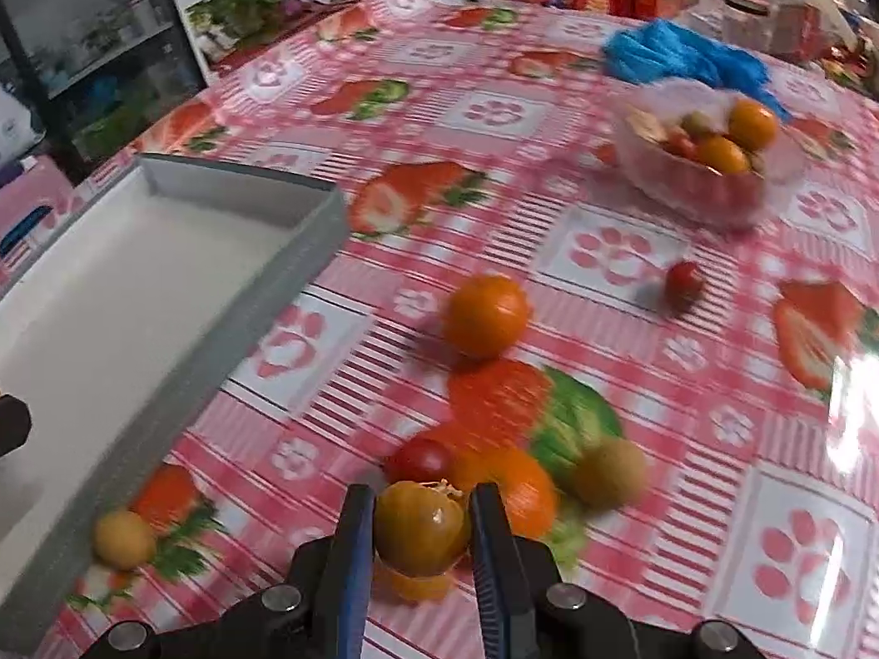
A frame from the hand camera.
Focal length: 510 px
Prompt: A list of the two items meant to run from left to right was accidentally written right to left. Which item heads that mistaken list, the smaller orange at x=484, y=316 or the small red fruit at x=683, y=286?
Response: The small red fruit

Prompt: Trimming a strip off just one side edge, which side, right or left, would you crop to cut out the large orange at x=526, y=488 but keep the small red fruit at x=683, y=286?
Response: Left

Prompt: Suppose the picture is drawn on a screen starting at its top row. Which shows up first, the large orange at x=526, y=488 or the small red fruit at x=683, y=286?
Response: The small red fruit

